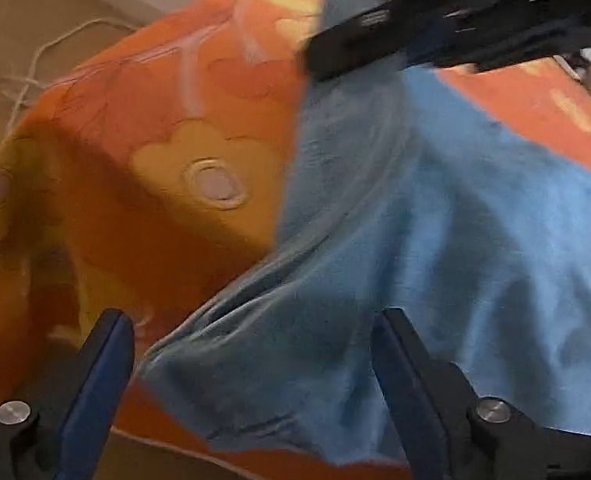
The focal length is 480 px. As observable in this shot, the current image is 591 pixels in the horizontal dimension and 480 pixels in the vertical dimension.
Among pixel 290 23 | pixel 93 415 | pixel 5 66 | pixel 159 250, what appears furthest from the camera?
pixel 5 66

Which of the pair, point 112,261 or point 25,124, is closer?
point 25,124

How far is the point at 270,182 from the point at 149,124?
0.165 ft

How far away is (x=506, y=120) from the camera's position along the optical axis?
1.043ft

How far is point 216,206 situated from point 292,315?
0.157 feet

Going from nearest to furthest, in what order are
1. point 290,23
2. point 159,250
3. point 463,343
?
point 463,343
point 159,250
point 290,23

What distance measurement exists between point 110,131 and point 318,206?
7.9 cm

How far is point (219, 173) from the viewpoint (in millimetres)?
168

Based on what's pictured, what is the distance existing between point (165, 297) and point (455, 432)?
154mm

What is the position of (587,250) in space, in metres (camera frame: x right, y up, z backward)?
(0.154, -0.009, -0.218)

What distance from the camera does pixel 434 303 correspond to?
15.7 cm

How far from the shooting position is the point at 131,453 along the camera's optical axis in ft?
1.30

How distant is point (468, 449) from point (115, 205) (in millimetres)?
144

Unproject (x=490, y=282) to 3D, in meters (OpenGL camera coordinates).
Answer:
(0.070, -0.016, -0.162)

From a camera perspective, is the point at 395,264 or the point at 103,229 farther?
the point at 103,229

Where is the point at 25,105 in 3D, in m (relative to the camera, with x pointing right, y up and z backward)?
(-0.375, 0.182, -0.569)

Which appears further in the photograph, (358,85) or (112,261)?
(112,261)

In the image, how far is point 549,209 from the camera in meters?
0.22

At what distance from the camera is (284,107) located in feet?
0.68

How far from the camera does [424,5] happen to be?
5.05 inches

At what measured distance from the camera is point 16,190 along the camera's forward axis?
0.18 meters

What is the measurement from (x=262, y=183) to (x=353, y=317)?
0.06 meters

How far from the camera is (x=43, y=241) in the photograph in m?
0.24
